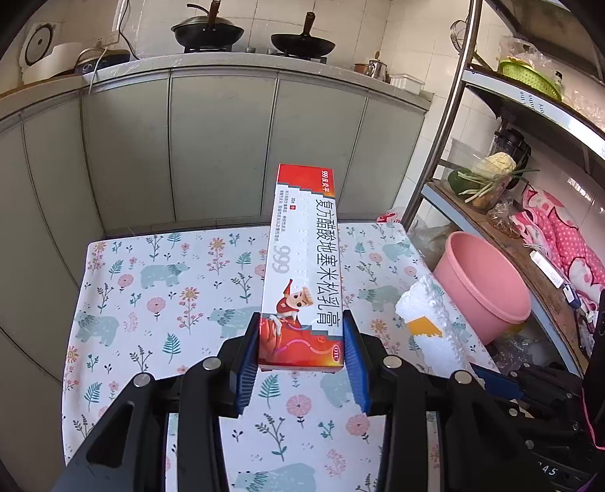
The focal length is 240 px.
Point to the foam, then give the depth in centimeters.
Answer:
(429, 316), 13.2 centimeters

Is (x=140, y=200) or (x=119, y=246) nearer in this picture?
(x=119, y=246)

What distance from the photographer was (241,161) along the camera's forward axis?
0.915m

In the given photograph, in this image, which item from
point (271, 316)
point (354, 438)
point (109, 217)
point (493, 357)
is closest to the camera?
point (271, 316)

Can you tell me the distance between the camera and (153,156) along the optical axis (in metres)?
0.757

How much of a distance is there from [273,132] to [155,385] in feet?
3.146

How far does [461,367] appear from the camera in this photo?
0.114 metres

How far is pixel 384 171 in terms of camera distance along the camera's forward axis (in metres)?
1.169

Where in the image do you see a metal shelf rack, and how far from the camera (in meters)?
(508,254), 0.413 meters

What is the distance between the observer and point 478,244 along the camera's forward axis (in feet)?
1.381

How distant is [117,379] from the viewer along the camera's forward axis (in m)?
0.149

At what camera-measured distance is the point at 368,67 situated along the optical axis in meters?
1.030

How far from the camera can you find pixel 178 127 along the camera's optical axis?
727 mm

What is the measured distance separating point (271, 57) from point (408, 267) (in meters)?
0.820

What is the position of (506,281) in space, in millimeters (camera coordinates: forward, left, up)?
(381, -443, -70)

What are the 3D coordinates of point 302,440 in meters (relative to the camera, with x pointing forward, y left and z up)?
(0.153, 0.000, -0.162)

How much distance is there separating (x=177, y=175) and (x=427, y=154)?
1171 millimetres

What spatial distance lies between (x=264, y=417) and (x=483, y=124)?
1.178m

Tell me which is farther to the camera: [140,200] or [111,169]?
[140,200]
